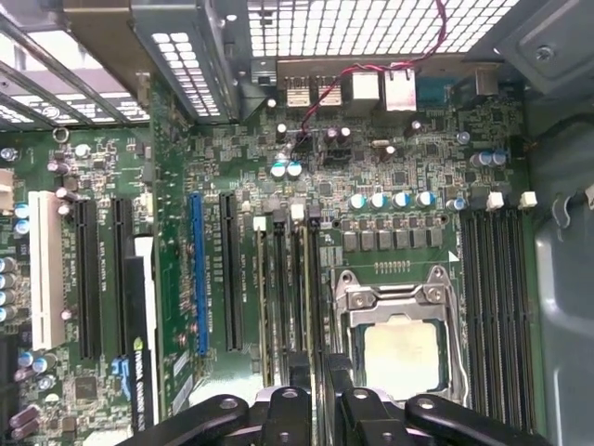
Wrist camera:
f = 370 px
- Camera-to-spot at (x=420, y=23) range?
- It's roughly 161 mm from the lens.
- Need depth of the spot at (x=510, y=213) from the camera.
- 216 mm from the camera.
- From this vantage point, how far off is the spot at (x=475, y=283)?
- The spot at (x=475, y=283) sits about 220 mm away.
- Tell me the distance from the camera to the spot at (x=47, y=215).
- It's 199 mm away.
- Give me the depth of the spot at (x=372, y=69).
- Depth: 195 mm.
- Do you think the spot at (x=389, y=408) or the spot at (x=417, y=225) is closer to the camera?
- Pretty sure it's the spot at (x=389, y=408).
